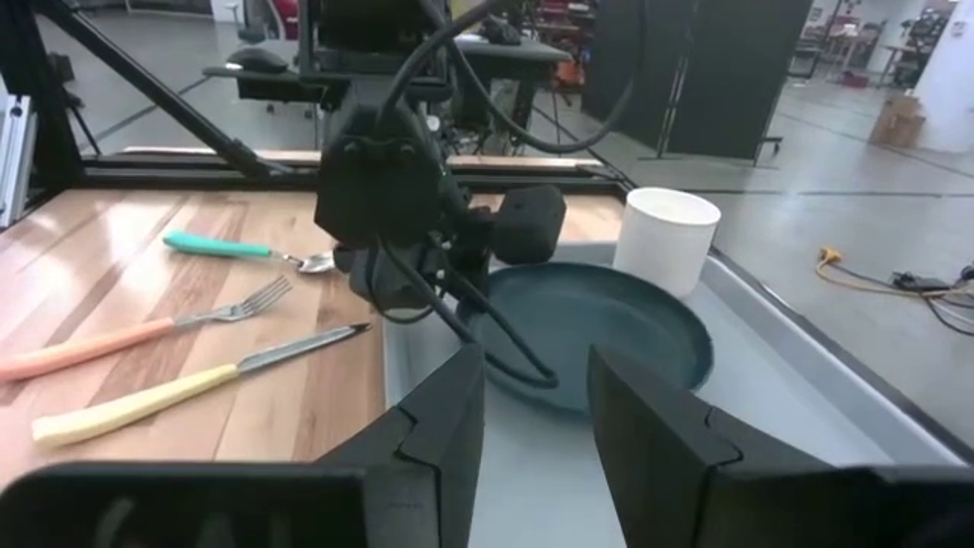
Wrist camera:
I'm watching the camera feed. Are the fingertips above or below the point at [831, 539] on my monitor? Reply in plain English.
In the image, the fingertips are above the point at [831, 539].
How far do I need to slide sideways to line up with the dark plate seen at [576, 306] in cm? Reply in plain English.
Probably 6.5 cm right.
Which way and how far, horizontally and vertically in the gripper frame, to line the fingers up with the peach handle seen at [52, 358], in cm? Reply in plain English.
To line the gripper up with the peach handle seen at [52, 358] in its own frame, it should move 31.0 cm left and 11.5 cm down.
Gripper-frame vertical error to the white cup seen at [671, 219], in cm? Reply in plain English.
For the arm to point straight at the white cup seen at [671, 219], its up/down shift in the end effector's frame is 5.2 cm down.
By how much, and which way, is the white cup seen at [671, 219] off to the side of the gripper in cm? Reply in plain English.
15.1 cm right, more or less.
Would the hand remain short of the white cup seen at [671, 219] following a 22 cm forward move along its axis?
Yes.
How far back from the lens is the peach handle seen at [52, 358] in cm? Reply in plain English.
The peach handle seen at [52, 358] sits about 33.5 cm away.
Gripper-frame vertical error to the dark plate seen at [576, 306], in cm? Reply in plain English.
The TCP, moving up or down in the end effector's frame to center on the dark plate seen at [576, 306], needs to go 12.3 cm down.
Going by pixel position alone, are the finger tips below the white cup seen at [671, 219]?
Yes.
